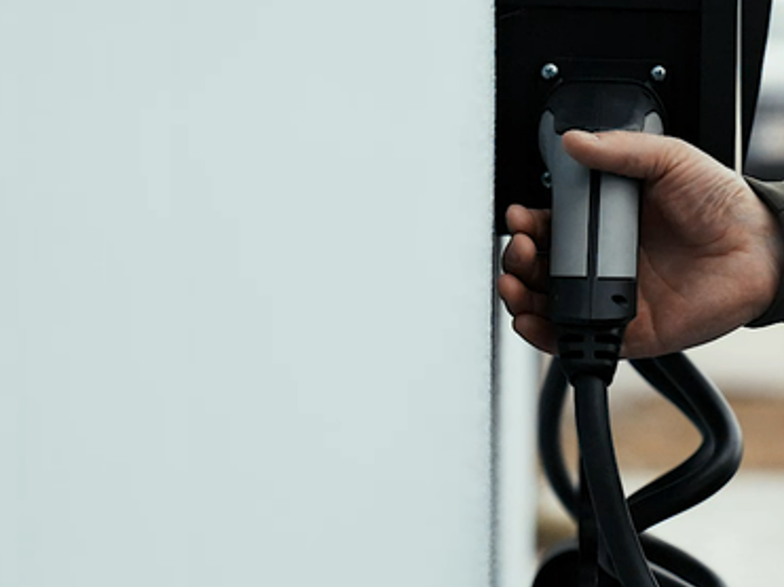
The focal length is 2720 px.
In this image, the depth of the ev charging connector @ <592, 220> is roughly 98.2 cm.
